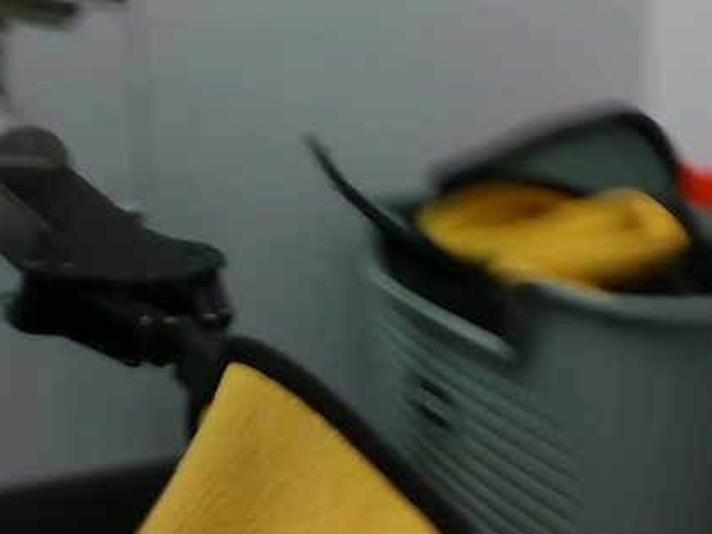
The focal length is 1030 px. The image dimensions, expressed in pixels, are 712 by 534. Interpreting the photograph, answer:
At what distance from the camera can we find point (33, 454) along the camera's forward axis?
72.5 cm

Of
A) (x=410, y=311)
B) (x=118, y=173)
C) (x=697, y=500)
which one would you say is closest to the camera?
(x=697, y=500)

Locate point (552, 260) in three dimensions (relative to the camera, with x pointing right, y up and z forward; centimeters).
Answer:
(9.3, 0.3, 49.4)

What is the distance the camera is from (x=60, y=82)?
2.214 ft

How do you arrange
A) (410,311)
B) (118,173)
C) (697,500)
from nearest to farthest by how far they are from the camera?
(697,500) < (410,311) < (118,173)

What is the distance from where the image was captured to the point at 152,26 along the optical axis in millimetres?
687

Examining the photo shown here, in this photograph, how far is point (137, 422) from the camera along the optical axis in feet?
2.46

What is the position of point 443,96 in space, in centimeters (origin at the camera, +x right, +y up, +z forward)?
(6.5, 12.7, 77.2)

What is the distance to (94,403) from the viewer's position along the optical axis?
0.73 metres

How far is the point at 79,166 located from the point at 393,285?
0.24 m

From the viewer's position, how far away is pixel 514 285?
452 millimetres

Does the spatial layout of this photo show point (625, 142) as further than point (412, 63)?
No

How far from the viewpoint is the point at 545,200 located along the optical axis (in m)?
0.58

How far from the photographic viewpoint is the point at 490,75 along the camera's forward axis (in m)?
0.78

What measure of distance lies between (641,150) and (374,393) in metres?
0.22

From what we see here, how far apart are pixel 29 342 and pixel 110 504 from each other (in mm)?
127

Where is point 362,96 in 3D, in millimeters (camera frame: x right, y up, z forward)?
(5, 124, 750)

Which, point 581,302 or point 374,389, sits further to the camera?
point 374,389

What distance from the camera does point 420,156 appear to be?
2.546 ft

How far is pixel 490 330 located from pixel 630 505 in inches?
4.15

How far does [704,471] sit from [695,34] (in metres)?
0.46

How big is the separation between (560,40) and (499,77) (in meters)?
0.06
